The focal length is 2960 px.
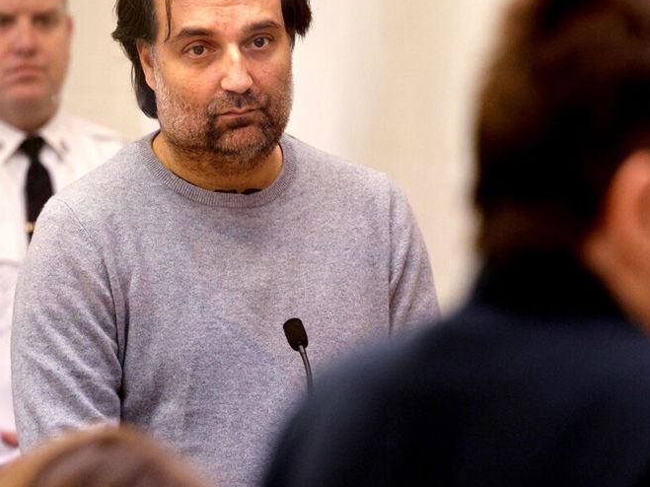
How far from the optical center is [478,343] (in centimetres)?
196

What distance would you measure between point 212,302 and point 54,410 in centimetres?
33

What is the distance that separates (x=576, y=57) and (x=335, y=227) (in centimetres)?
269

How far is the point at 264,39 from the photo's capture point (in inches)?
183

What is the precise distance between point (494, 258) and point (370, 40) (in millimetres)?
5737

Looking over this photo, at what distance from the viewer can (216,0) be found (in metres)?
4.59

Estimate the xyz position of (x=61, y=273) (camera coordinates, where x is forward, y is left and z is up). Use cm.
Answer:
(432, 38, -4)

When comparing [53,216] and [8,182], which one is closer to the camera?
[53,216]

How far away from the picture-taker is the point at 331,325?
14.7 feet

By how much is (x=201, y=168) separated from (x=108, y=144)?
333 centimetres

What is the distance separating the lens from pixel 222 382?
4361 mm

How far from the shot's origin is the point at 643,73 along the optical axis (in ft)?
6.21

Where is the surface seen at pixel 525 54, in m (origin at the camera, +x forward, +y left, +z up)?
(1.98, -0.13, 0.13)

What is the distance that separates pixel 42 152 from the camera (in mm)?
7686

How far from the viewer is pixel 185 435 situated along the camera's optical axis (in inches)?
171

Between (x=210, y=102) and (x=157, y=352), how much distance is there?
43 centimetres

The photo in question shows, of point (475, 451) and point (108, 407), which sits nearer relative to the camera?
point (475, 451)

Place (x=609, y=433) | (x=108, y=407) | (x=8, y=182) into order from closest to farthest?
(x=609, y=433) < (x=108, y=407) < (x=8, y=182)

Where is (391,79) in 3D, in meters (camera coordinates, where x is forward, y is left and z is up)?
(7.80, -0.17, 0.43)

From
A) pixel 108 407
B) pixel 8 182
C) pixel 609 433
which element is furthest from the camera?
pixel 8 182

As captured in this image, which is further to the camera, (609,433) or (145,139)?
(145,139)

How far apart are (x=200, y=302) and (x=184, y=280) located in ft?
0.15

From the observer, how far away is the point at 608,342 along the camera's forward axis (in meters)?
1.87
